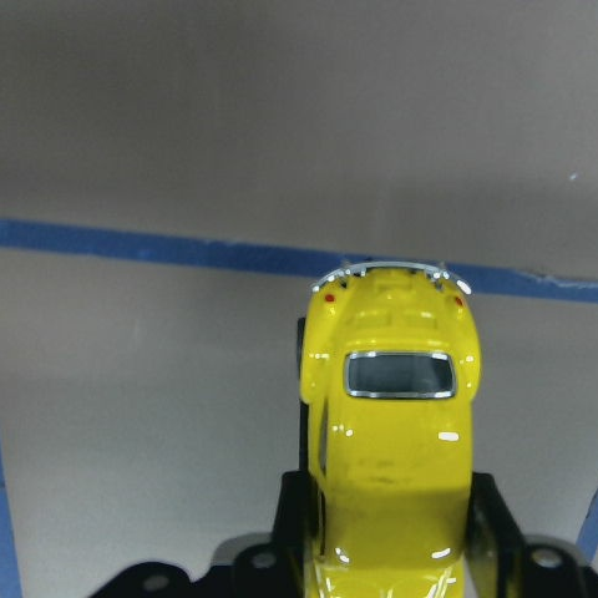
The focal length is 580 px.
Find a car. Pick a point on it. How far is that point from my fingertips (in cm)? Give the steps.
Where the fingertips would meet: pixel (384, 508), depth ≈ 16.0 cm
Car: pixel (388, 333), depth ≈ 13.6 cm
Forward = object depth - fingertip depth = 13.6 - 16.0 = -2.4 cm
Right of the fingertips ≈ -0.1 cm
Down from the fingertips ≈ -5.0 cm
Total distance = sqrt(forward^2 + right^2 + down^2) = sqrt((-2.4)^2 + (-0.1)^2 + (-5.0)^2) = 5.5 cm
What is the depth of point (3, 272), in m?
0.188
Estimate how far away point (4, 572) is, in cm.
23.8
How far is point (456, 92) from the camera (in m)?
0.171
